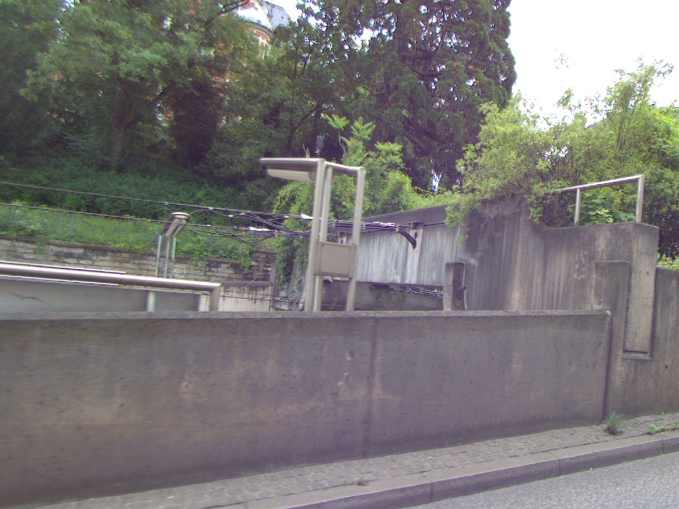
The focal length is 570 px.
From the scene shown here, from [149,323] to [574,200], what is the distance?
15.7 ft

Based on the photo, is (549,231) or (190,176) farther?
(190,176)

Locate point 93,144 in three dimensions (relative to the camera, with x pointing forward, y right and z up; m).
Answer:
(29.71, -11.58, 4.98)

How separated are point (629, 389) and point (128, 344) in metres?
4.50

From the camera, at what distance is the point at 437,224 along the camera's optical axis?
867 cm

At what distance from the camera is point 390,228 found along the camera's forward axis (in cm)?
996

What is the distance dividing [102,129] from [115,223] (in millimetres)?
9519

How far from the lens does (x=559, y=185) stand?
6.53m

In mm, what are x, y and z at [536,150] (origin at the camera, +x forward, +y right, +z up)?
(7263, 2570, 1308)

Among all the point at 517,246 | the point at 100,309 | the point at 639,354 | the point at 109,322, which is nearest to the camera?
the point at 109,322

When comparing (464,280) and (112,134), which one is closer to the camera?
(464,280)

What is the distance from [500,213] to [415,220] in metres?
2.18

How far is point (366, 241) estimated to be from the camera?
435 inches

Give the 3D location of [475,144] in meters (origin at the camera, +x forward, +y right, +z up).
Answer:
(7.38, 1.78, 1.38)

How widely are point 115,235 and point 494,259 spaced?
60.5 feet

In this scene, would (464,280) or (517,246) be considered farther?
(464,280)

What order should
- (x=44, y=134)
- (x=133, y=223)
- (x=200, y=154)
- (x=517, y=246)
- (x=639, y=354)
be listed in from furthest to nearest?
(x=200, y=154) > (x=44, y=134) > (x=133, y=223) > (x=517, y=246) > (x=639, y=354)

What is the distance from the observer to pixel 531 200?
21.9 ft

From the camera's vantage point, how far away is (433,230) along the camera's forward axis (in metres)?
8.85

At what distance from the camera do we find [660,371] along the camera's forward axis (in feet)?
18.0

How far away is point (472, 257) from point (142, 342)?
5.14 m

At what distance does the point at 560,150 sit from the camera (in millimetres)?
7092

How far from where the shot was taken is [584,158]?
6.89 meters
